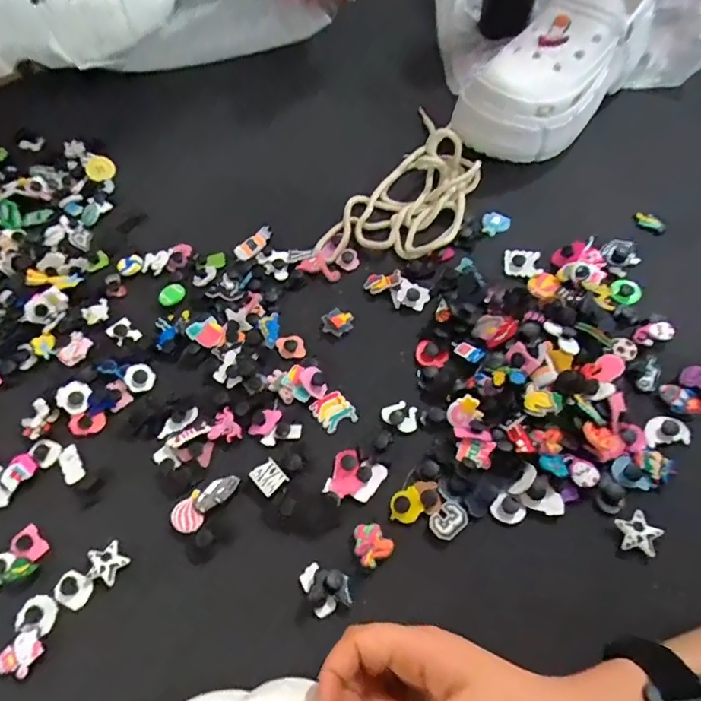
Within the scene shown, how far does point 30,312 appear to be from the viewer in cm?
46.6

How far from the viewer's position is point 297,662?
31.8 centimetres

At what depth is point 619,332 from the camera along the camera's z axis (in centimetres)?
41.5

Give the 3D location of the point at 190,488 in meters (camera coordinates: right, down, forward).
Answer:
(-0.119, 0.103, 0.383)

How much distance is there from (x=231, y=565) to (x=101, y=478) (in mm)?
126

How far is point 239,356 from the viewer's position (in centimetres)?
42.8

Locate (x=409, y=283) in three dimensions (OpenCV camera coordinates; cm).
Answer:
(5.1, -5.8, 44.5)

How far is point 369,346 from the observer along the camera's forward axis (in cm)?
43.4

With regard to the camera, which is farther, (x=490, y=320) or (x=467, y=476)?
(x=490, y=320)

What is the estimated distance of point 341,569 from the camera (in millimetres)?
343

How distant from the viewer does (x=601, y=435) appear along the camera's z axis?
1.150 feet

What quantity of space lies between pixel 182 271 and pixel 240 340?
10.5 cm

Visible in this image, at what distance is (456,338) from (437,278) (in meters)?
0.064

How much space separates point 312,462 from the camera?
15.08 inches

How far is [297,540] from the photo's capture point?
357 millimetres

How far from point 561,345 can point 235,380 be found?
0.259 metres

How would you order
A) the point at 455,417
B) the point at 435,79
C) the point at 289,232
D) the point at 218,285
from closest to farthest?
the point at 455,417 → the point at 218,285 → the point at 435,79 → the point at 289,232

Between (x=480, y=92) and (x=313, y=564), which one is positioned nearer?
(x=313, y=564)

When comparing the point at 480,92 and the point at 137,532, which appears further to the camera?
the point at 480,92

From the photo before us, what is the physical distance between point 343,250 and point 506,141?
0.189m

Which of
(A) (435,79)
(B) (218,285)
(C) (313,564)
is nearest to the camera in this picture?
(C) (313,564)

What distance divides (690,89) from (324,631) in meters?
0.676

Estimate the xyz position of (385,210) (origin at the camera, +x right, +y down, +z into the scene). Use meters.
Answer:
(0.034, -0.138, 0.509)
